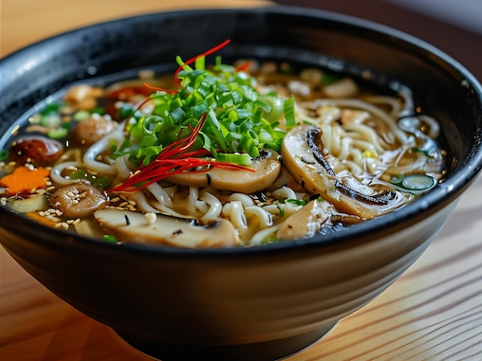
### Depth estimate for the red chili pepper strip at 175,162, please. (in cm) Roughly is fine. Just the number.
38

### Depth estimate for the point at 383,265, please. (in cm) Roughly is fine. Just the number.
33

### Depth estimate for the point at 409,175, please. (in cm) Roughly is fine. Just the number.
42

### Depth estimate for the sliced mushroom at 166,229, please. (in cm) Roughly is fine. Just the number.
36

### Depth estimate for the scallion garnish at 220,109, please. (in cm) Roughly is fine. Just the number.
41

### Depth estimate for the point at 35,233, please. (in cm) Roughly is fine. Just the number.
32

